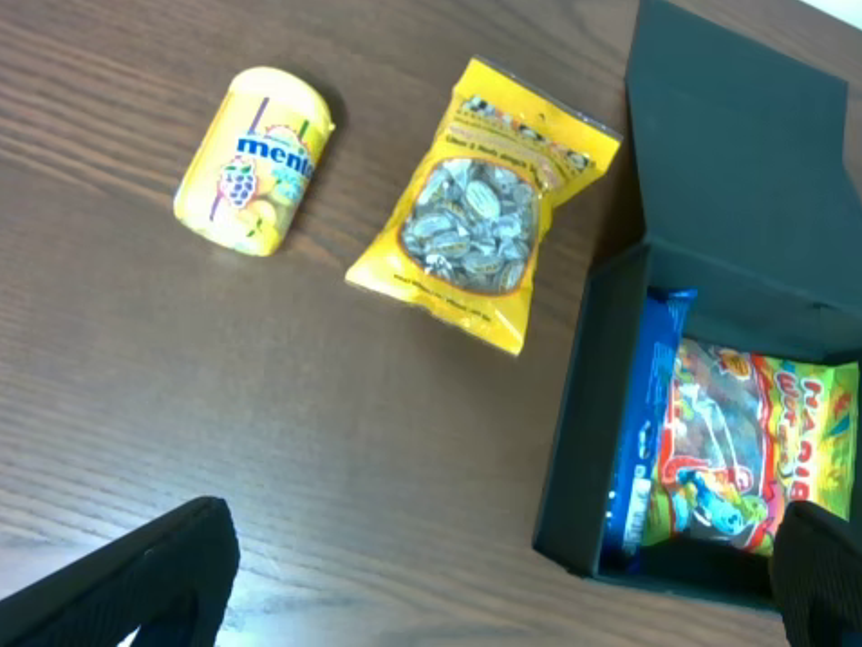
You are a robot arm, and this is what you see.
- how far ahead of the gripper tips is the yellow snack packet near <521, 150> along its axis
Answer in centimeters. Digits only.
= 30.0
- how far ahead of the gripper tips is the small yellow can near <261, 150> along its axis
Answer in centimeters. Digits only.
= 23.7
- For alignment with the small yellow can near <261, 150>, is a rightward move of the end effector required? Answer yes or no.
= No.
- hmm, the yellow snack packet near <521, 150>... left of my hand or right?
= right
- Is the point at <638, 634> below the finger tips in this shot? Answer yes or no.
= Yes.
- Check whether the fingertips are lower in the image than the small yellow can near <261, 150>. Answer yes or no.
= Yes.
